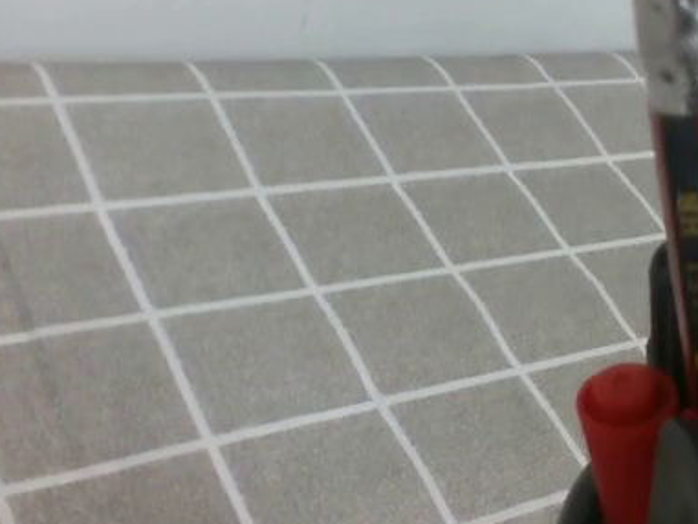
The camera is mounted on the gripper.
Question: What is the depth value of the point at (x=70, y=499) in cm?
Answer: 23.9 cm from the camera.

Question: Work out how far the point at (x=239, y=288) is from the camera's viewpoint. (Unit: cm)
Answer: Approximately 29.7 cm.

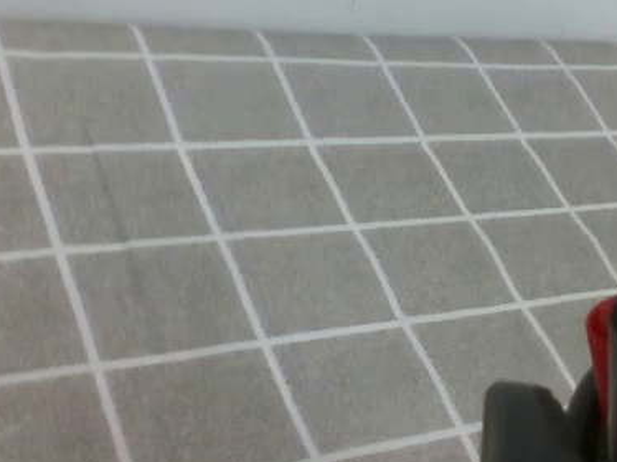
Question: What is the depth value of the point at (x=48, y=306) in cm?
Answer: 26.8 cm from the camera.

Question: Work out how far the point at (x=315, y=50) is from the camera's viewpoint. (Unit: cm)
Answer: Approximately 38.7 cm.

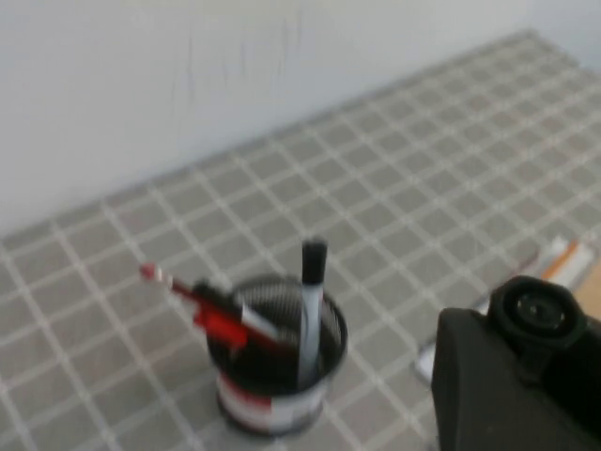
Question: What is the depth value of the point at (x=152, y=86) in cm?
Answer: 49.4 cm from the camera.

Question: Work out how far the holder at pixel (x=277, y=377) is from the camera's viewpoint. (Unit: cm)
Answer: Approximately 36.6 cm.

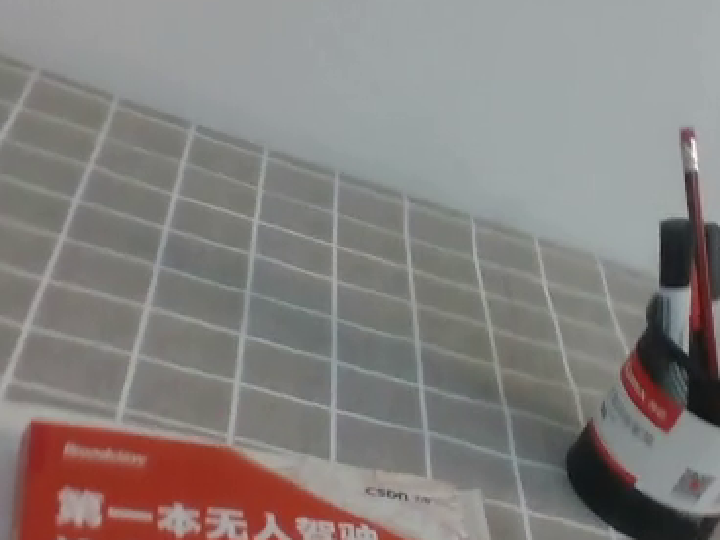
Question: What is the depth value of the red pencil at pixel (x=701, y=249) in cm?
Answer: 53.8 cm from the camera.

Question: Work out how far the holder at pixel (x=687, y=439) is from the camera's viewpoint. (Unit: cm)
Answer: Approximately 52.6 cm.

